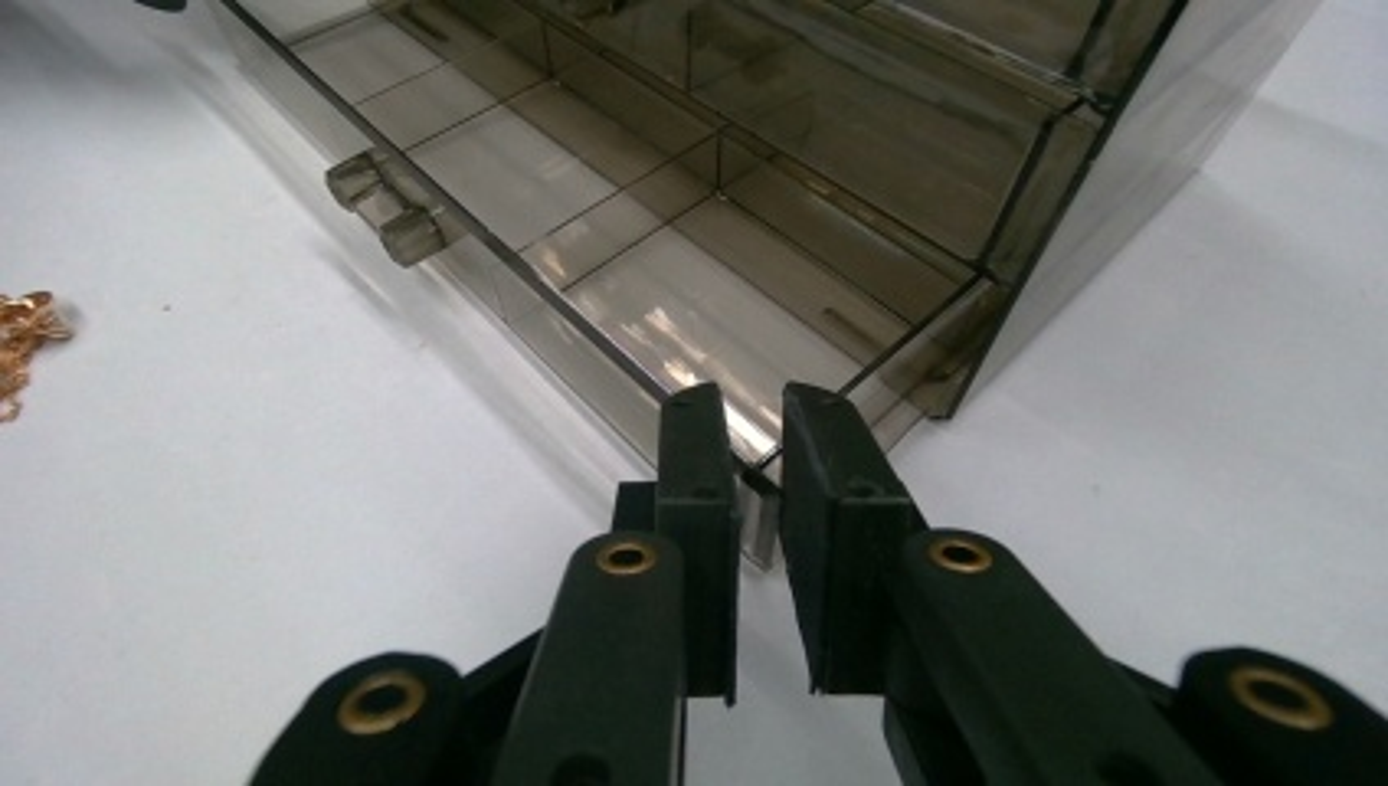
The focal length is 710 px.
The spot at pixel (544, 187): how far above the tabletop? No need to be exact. 0mm.
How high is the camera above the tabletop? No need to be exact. 124mm.
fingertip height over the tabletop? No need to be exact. 29mm.
